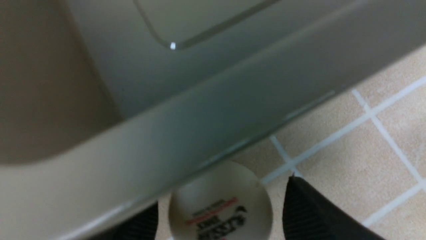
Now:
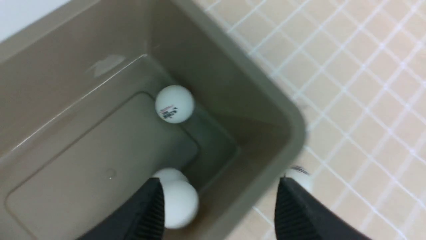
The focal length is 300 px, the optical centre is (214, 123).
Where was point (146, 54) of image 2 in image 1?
out of view
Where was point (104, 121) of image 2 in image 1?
out of view
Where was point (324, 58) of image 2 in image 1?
out of view
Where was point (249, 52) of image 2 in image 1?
out of view
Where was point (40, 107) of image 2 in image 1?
out of view
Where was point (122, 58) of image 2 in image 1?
out of view
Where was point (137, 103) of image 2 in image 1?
out of view
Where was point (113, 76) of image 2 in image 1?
out of view
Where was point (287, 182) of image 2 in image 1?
on the gripper
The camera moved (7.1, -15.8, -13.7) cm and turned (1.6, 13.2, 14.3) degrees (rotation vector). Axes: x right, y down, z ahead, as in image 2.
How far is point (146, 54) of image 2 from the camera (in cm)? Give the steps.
Same point in image 1: out of view, so can't triangulate
Depth by eye ≈ 36.6 cm
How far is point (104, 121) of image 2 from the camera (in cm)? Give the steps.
Same point in image 1: out of view, so can't triangulate
Depth by eye ≈ 33.4 cm
